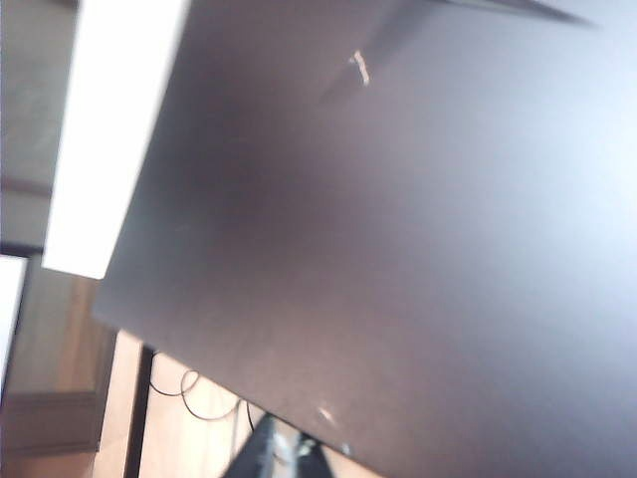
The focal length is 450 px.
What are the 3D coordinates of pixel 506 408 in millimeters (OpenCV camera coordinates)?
(44, 41, 109)

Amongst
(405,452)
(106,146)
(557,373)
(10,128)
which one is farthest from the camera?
(10,128)

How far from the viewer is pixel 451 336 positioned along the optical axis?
0.12 meters

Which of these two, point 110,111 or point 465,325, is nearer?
point 465,325

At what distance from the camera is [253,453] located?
0.08 meters

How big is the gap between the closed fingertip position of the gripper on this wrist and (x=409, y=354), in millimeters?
48

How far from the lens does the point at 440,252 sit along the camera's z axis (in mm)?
129

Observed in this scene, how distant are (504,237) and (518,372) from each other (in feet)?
0.11

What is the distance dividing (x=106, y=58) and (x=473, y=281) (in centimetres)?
56.3

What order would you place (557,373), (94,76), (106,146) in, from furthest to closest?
(94,76) > (106,146) > (557,373)

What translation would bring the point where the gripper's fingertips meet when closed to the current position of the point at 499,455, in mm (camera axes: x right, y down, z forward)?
(51, 15, 12)

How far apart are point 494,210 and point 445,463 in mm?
67

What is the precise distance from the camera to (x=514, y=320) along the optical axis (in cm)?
11.2

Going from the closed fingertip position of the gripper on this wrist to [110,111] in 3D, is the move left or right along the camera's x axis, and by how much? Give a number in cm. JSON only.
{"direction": "left", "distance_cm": 22.2}

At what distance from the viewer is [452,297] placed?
0.12m

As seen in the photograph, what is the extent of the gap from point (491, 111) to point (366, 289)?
6.4 centimetres

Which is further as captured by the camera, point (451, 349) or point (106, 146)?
point (106, 146)

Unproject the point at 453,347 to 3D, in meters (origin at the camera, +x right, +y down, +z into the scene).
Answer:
(0.035, 0.029, 0.122)

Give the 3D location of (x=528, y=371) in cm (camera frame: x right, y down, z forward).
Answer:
(4.8, 3.2, 10.8)

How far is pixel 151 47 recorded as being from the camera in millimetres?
420

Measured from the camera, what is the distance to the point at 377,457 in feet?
0.43

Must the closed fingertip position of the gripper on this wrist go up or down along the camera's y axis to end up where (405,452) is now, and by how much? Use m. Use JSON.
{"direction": "down", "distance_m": 0.022}

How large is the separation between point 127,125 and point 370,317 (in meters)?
0.39

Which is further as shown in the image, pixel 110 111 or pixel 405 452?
pixel 110 111

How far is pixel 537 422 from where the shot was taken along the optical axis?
10.4 centimetres

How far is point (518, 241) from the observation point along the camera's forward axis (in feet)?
0.38

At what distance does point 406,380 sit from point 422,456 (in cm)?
1.9
